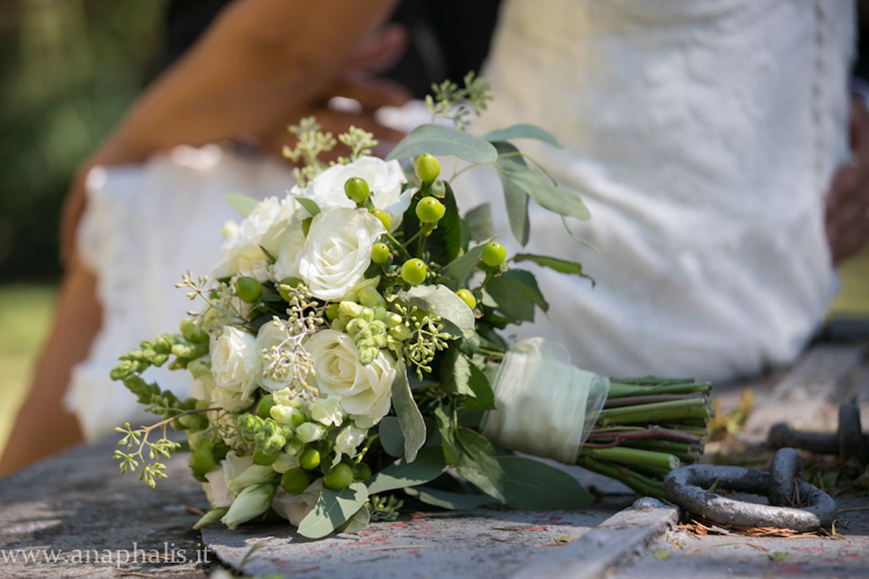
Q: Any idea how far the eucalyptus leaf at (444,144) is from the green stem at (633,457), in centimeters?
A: 22.4cm
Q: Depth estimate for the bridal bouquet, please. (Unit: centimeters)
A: 65.9cm
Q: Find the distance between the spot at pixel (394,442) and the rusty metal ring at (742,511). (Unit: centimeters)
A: 20.4cm
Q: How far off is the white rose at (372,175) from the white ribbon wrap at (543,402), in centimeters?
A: 17.6cm
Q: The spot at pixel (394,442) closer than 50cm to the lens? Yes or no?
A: no
